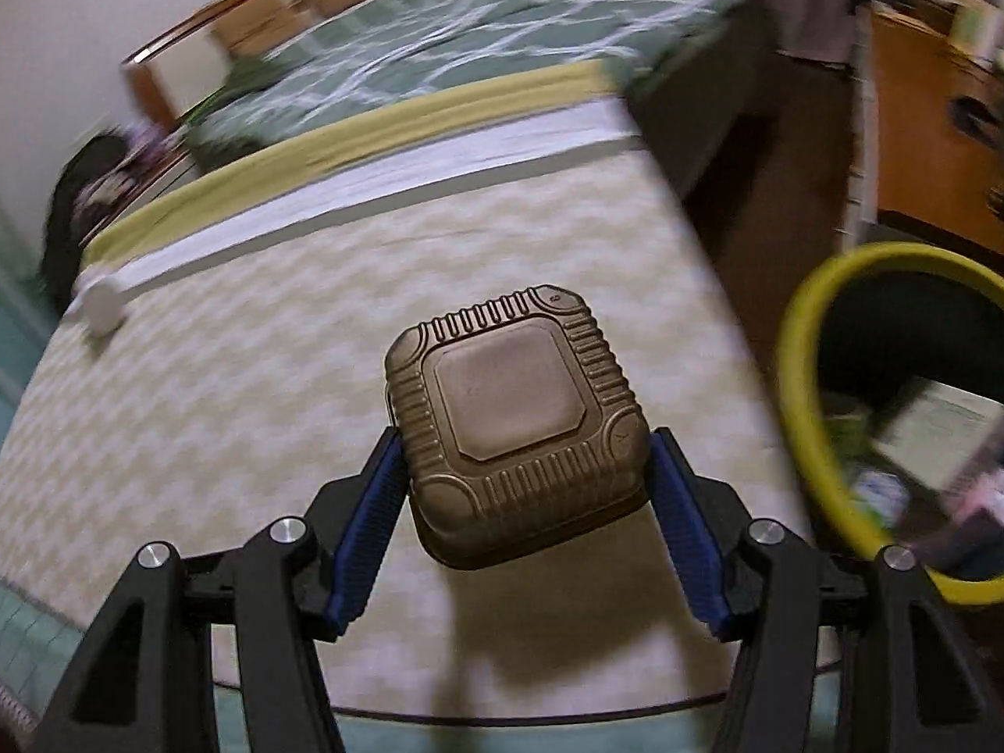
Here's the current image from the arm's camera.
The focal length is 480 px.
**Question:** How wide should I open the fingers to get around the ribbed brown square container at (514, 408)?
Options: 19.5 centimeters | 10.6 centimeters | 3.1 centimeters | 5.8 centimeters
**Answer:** 5.8 centimeters

